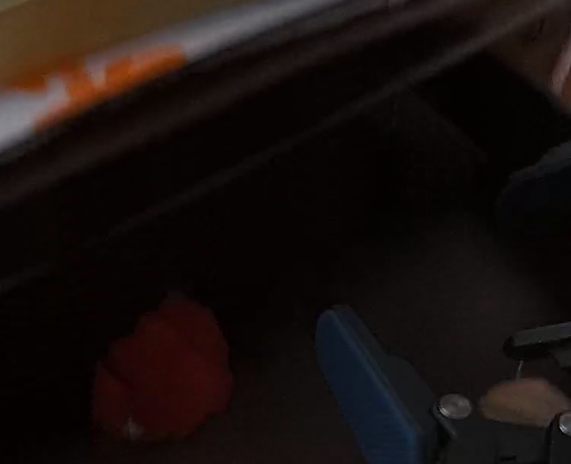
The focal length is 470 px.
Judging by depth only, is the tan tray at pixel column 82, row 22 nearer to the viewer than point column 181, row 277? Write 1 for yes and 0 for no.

1

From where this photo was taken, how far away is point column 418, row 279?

10.4 inches

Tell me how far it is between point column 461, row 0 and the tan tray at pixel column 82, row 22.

6.3 inches

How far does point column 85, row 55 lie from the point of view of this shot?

5.0 inches

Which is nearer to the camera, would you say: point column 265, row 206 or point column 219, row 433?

Point column 219, row 433

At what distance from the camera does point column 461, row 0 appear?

7.1 inches

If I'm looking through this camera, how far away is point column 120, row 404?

7.3 inches

